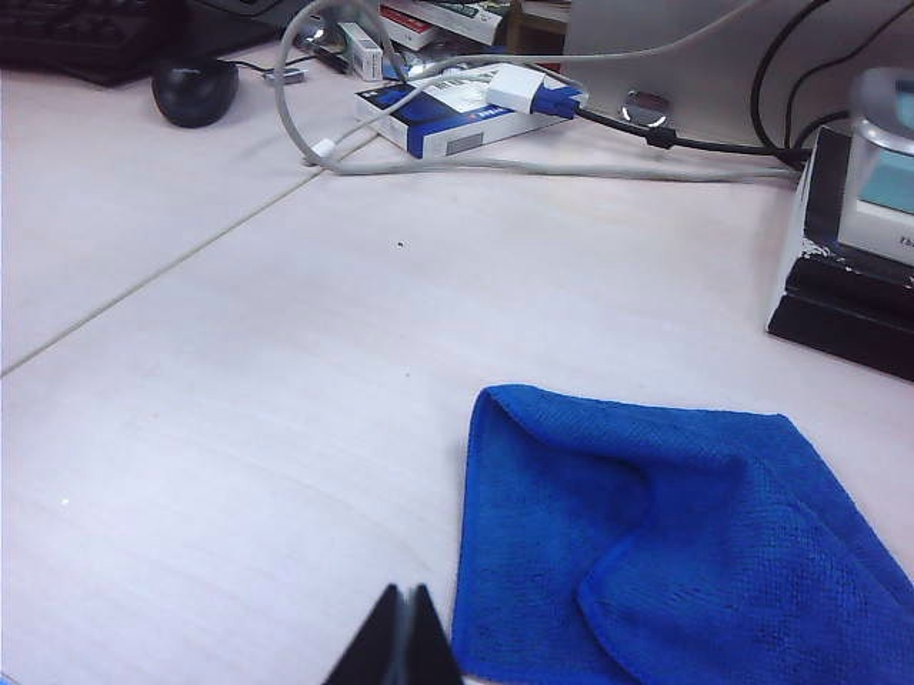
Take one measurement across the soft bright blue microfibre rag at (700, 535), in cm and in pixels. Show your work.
Actual size ≈ 15.9 cm
Endpoints: (463, 535), (874, 535)
Size in the image = 874 − 463 = 411 px
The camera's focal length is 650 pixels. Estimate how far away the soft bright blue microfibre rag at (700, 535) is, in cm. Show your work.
Distance = focal length × actual size / size in the image = 650 × 15.9 / 411 = 25.1 cm
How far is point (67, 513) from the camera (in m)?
0.252
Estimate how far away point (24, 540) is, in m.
0.242
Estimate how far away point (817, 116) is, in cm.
53.4
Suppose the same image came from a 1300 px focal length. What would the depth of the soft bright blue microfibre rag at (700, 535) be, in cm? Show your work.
Distance = focal length × actual size / size in the image = 1300 × 15.9 / 411 = 50.3 cm
